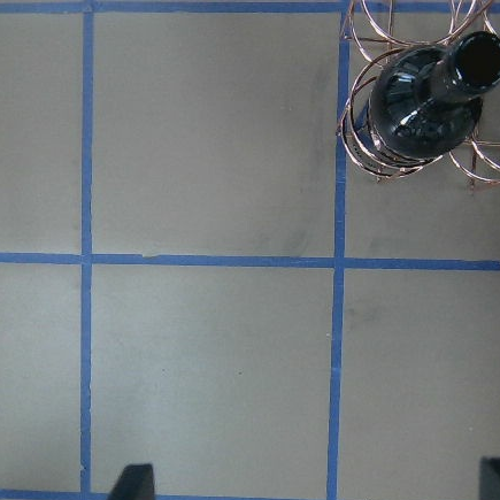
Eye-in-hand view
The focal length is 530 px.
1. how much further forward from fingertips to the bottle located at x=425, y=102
0.167 metres
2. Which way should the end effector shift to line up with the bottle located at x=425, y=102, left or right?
right
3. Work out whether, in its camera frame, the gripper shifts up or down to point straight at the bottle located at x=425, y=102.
up
